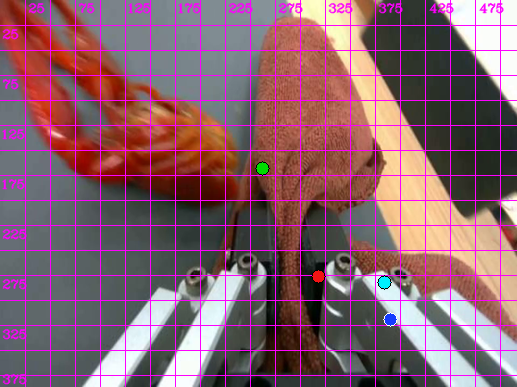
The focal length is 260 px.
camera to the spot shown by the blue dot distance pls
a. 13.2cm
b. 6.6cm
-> b
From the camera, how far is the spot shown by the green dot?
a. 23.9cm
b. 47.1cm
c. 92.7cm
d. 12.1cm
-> d
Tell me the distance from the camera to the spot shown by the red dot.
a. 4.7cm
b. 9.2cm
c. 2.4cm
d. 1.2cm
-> b
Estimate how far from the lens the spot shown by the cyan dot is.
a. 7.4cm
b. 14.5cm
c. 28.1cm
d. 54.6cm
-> a
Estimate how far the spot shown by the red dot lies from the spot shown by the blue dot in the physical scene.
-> 2.8cm
